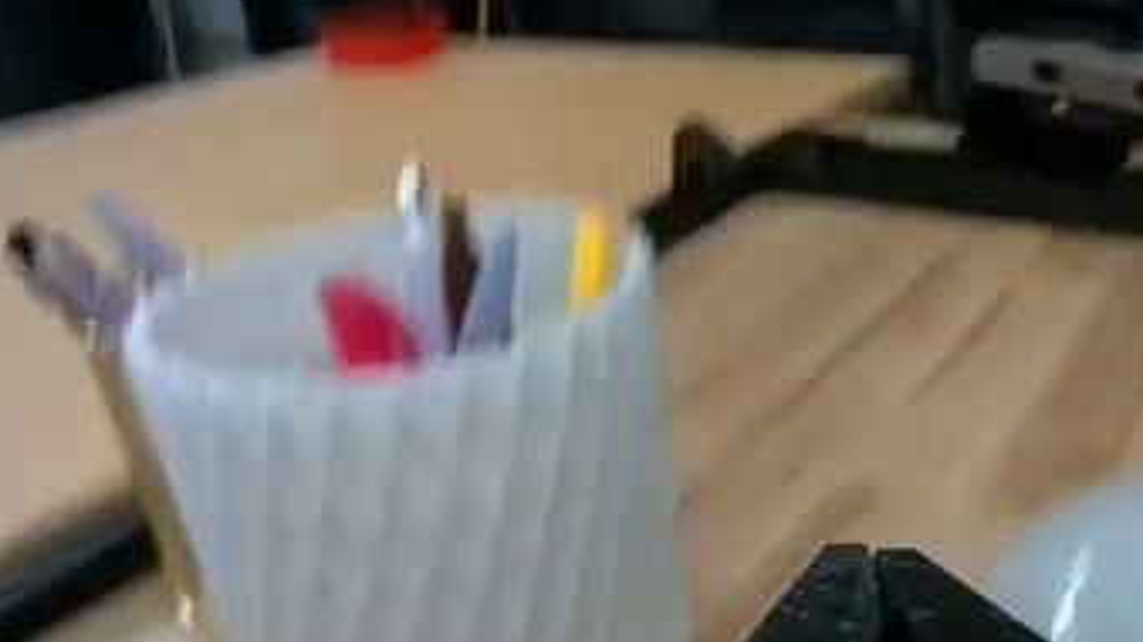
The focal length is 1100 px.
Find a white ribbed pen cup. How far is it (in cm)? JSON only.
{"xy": [424, 508], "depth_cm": 21.9}
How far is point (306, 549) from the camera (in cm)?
22.2
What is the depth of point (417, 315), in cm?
25.8
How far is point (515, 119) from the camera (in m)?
0.933
